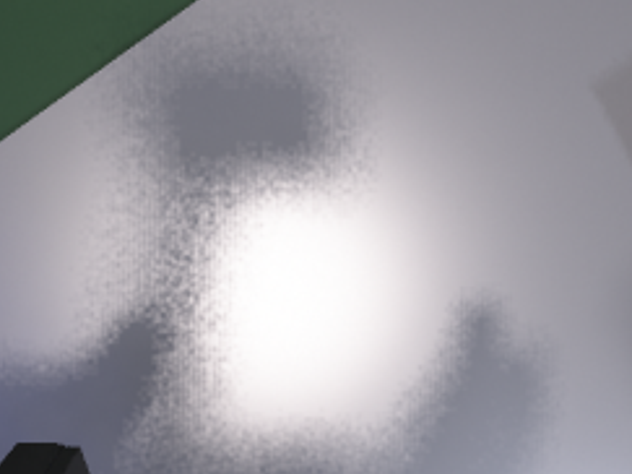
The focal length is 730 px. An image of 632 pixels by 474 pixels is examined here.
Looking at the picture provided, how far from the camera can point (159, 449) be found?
19.7 centimetres

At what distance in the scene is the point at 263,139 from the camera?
0.198 meters

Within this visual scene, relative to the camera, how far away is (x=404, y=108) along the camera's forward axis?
200 millimetres

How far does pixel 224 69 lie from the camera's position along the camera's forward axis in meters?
0.198

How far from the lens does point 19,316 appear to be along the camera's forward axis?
0.195 metres
